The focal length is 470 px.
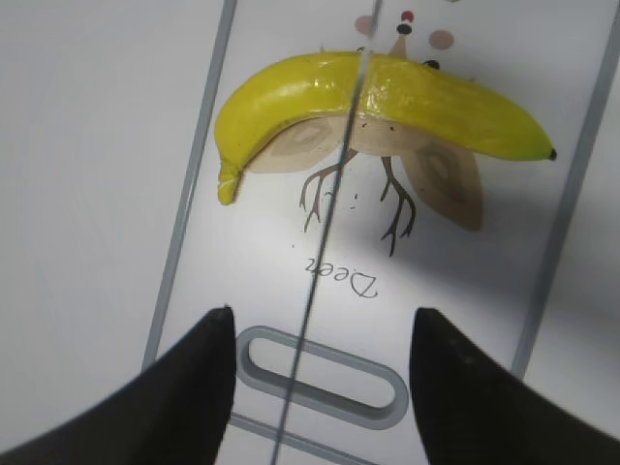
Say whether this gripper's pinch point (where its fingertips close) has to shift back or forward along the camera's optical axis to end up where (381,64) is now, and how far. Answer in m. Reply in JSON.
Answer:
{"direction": "forward", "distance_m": 0.119}

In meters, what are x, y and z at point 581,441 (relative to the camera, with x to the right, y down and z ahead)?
(0.037, 0.030, 0.065)

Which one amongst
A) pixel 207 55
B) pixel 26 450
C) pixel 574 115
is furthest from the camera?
pixel 207 55

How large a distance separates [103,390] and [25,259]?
0.108 meters

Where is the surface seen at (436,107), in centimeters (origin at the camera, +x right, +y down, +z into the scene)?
(6.2, -5.6, 23.9)

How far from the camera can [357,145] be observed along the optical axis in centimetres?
28.1

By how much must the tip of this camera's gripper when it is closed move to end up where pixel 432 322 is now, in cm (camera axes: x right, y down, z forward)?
(2.5, -0.9, -1.4)

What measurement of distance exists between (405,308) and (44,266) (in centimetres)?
25.1

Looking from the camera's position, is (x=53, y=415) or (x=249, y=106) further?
(x=53, y=415)

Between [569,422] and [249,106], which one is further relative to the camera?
[249,106]

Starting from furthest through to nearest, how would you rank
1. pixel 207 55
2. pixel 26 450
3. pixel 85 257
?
pixel 85 257 > pixel 207 55 > pixel 26 450

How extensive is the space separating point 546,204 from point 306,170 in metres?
0.137

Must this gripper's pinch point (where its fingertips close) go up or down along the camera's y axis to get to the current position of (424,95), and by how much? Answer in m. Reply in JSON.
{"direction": "up", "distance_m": 0.094}

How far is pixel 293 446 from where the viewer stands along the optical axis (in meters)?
0.312

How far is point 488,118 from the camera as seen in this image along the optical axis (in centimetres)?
23.6

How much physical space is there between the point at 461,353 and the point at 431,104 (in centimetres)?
17.2

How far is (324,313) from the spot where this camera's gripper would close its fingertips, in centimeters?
17.8

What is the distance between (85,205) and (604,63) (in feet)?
1.066

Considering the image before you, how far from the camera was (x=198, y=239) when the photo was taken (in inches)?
12.11

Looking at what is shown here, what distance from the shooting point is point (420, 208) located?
0.908 feet

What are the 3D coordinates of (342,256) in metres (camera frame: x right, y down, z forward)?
(0.018, 0.023, 0.289)

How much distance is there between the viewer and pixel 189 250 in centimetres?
31.0

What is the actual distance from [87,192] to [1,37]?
12.2 centimetres

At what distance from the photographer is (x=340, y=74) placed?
0.243m

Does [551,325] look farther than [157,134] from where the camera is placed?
No

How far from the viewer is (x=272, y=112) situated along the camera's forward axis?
0.258 metres

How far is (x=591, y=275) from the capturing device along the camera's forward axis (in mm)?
267
